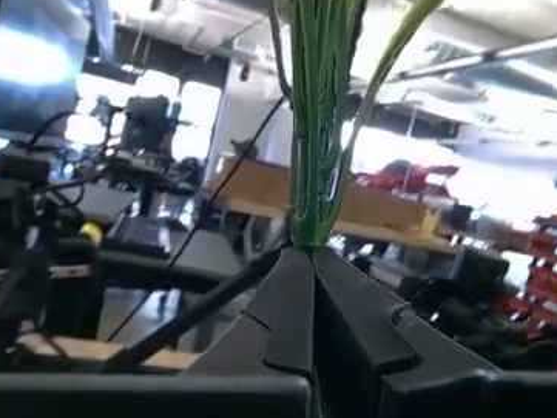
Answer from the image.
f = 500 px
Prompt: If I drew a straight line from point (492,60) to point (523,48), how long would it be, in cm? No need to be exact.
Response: 28

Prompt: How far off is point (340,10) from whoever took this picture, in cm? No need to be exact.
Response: 12

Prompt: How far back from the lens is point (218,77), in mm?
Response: 5062

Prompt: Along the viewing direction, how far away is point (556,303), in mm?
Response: 3226

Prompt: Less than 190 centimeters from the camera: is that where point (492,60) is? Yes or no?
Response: No

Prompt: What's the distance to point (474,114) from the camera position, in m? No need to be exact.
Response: 5.10

